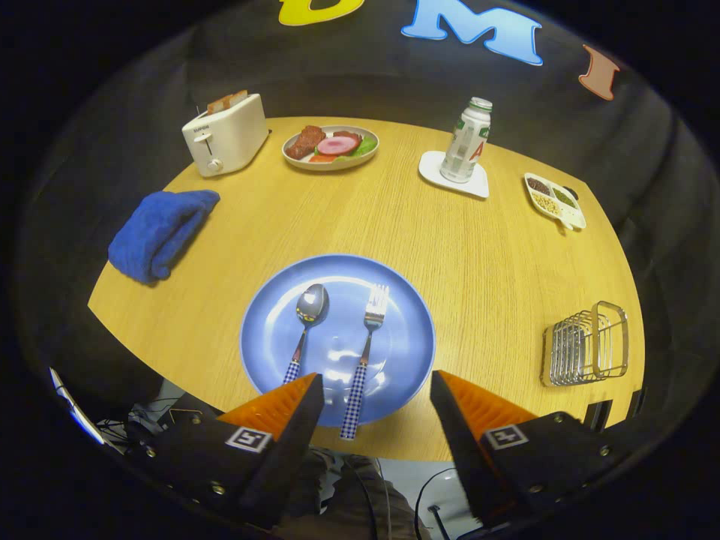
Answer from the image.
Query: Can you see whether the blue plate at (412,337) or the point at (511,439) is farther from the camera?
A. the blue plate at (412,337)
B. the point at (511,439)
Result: A
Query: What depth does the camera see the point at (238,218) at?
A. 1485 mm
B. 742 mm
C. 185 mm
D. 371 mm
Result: D
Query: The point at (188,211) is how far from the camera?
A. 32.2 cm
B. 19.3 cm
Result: A
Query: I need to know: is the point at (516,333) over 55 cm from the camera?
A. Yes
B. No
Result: B
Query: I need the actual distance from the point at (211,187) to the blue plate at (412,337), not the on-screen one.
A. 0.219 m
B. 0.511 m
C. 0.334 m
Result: B
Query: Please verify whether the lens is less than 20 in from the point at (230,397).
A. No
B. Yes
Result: B
